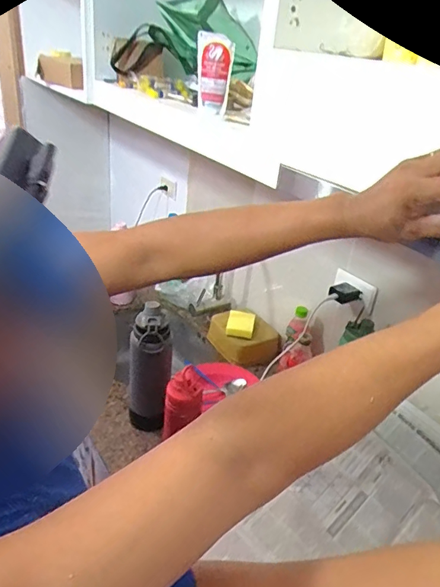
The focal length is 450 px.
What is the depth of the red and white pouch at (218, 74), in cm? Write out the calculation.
Opposite edges: (216, 33), (212, 113)
Physical size: about 16.4 cm
Apparent size = sqrt((216 - 212)^2 + (113 - 33)^2) = 80 px
Depth = focal length * physical size / apparent size = 450 * 16.4 / 80 = 92.2 cm
